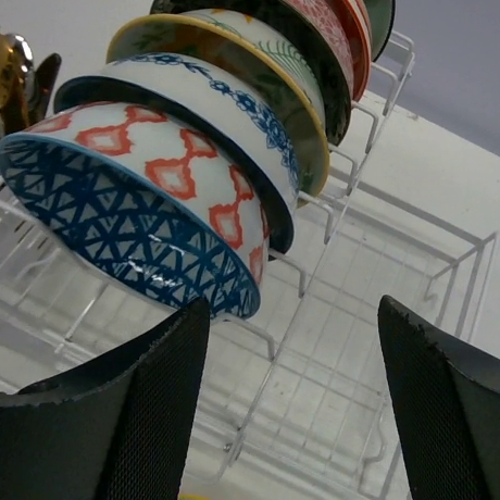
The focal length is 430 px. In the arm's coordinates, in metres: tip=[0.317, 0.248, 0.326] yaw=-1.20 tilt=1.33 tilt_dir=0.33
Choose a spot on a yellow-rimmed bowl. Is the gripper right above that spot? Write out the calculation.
Yellow-rimmed bowl: at (225, 44)
Going straight down, the gripper lands at: (245, 397)
Offset right in the picture ~ -0.031 m
Offset up in the picture ~ 0.097 m
Picture right, in the arm's axes = (cos(yaw), sin(yaw)) = (cos(-1.20), sin(-1.20)) = (0.362, -0.932)
Picture up, in the arm's axes = (-sin(yaw), cos(yaw)) = (0.932, 0.362)
Move = offset right * picture right + offset up * picture up = -0.031 * (0.362, -0.932) + 0.097 * (0.932, 0.362) = (0.079, 0.064) m
Goal = tip + move = (0.317, 0.248) + (0.079, 0.064) = (0.396, 0.312) m
Distance to move = sqrt(0.079**2 + 0.064**2) = 0.102 m
Lined up (within 0.02 m)? 0.102 >= 0.02, so no
